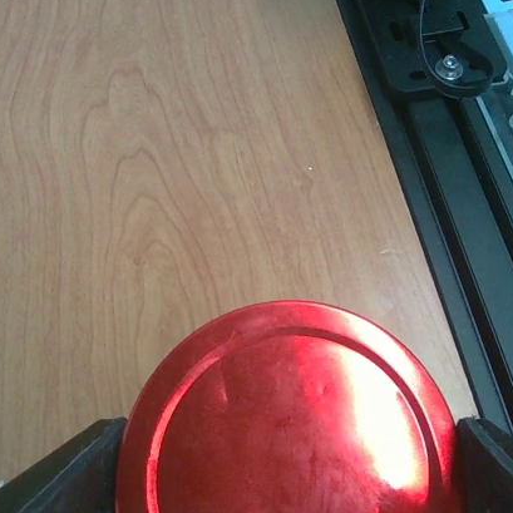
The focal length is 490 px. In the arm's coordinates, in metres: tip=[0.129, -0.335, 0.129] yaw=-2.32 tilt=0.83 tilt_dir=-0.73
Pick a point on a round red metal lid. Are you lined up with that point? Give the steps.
Round red metal lid: pixel (287, 448)
Where the gripper would land if lowered vertically: (293, 452)
Offset right in the image: about -0.001 m
Offset up in the image: about 0.000 m
Image right, in the arm's axes = (cos(yaw), sin(yaw)) = (cos(-2.32), sin(-2.32)) = (-0.681, -0.732)
Image up, in the arm's axes = (-sin(yaw), cos(yaw)) = (0.732, -0.681)
Move = offset right * image right + offset up * image up = -0.001 * (-0.681, -0.732) + 0.000 * (0.732, -0.681) = (0.001, 0.001) m
Target = tip + move = (0.129, -0.335) + (0.001, 0.001) = (0.130, -0.334) m
Length of the move = sqrt(0.001^2 + 0.001^2) = 0.001 m
Lined up (within 0.02 m)? 0.001 < 0.02, so yes
